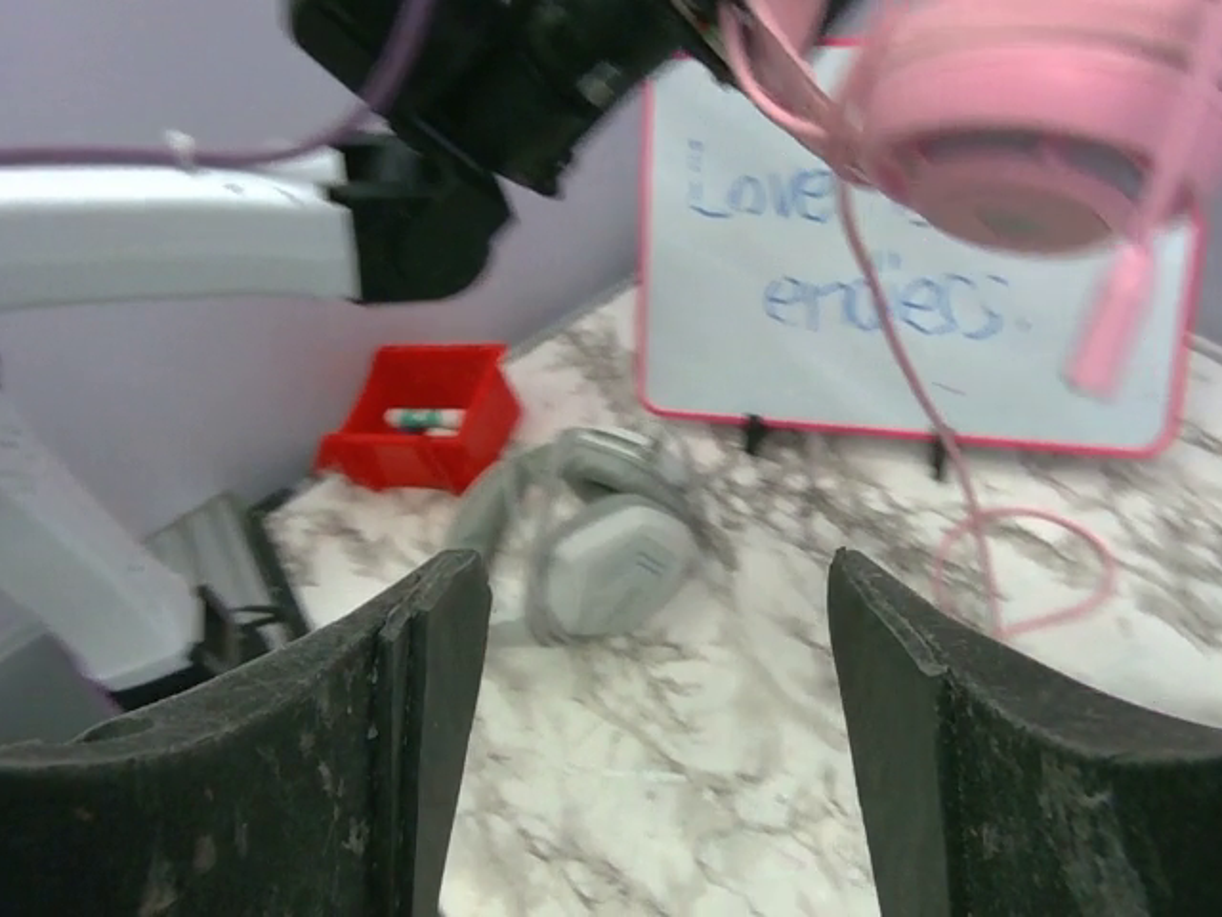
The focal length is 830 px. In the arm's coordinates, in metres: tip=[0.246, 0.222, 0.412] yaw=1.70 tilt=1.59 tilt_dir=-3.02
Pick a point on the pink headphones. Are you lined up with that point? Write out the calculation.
Pink headphones: pixel (1047, 119)
Where the gripper would land if lowered vertically: below the image
Error right in the image: about 0.094 m
Error up in the image: about 0.100 m
Image right, in the arm's axes = (cos(yaw), sin(yaw)) = (cos(1.70), sin(1.70)) = (-0.129, 0.992)
Image up, in the arm's axes = (-sin(yaw), cos(yaw)) = (-0.992, -0.129)
Move = error right * image right + error up * image up = 0.094 * (-0.129, 0.992) + 0.100 * (-0.992, -0.129) = (-0.111, 0.080) m
New position = tip + move = (0.246, 0.222) + (-0.111, 0.080) = (0.135, 0.302) m
Distance to move = sqrt((-0.111)^2 + 0.080^2) = 0.137 m
Lined up (within 0.02 m)? 0.137 >= 0.02, so no
